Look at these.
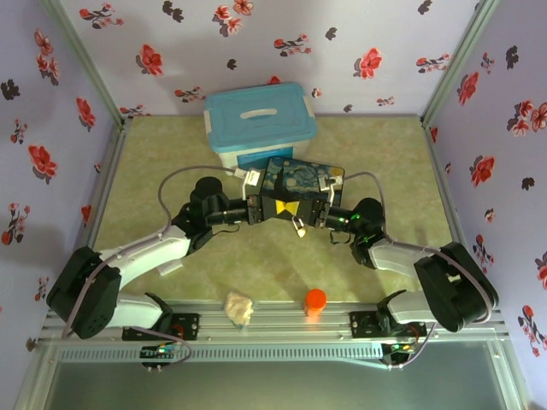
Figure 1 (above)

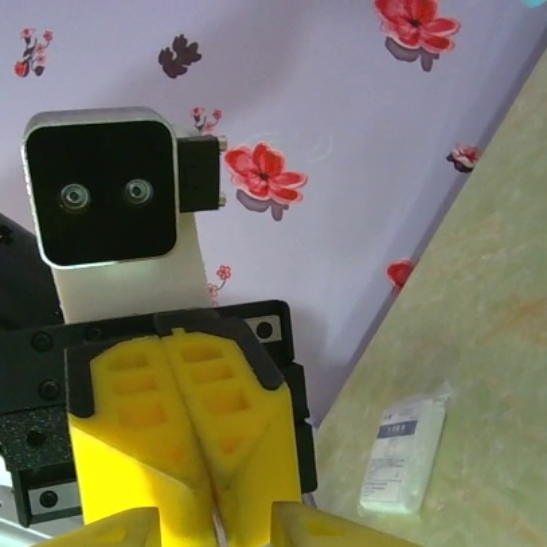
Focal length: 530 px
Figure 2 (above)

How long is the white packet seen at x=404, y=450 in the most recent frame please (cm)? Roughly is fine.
10 centimetres.
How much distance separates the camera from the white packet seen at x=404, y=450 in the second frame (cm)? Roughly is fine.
45 centimetres.
